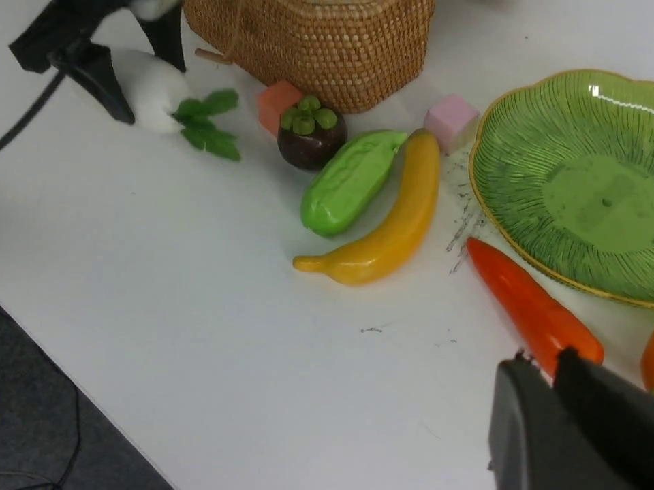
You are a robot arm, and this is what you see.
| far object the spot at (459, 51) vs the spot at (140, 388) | spot at (459, 51) |
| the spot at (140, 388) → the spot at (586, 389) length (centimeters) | 41.2 |
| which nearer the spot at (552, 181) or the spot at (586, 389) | spot at (586, 389) |
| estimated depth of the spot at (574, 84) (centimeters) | 58.3 |
